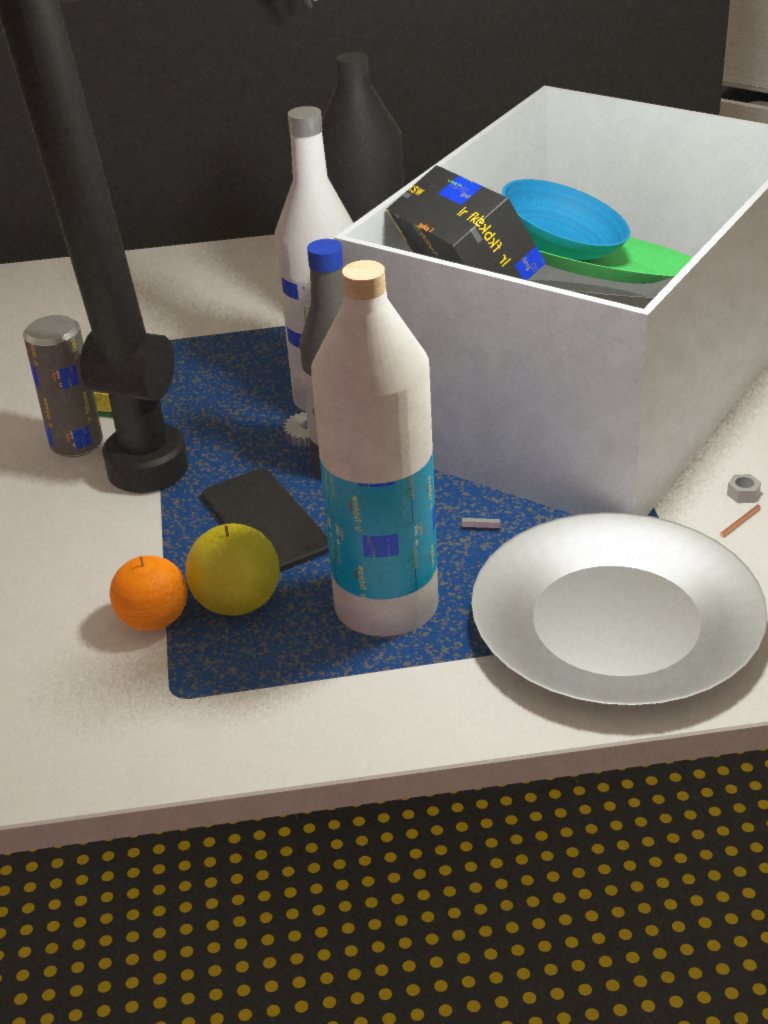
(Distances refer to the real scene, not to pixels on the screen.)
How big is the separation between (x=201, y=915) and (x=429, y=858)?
0.295 m

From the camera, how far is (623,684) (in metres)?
1.087

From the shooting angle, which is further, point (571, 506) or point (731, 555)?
point (571, 506)

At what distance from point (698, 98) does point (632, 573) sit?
0.857 m

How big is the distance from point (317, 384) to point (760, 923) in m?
1.021

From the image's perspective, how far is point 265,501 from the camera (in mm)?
1301

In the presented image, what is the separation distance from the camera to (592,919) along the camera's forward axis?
5.647 ft

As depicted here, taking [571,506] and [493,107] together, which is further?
[493,107]

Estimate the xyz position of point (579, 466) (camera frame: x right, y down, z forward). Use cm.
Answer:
(17.1, -4.0, 123.9)

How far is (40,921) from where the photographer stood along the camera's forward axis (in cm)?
176.2

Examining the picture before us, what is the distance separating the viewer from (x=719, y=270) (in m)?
1.236

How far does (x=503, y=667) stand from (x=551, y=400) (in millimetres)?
244

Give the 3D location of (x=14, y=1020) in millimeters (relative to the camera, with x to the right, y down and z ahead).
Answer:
(-432, 594, 1652)

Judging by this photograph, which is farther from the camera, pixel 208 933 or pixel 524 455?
pixel 208 933

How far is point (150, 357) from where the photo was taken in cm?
126.0

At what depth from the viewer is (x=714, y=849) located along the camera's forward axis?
5.890 ft

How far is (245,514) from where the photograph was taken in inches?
50.67
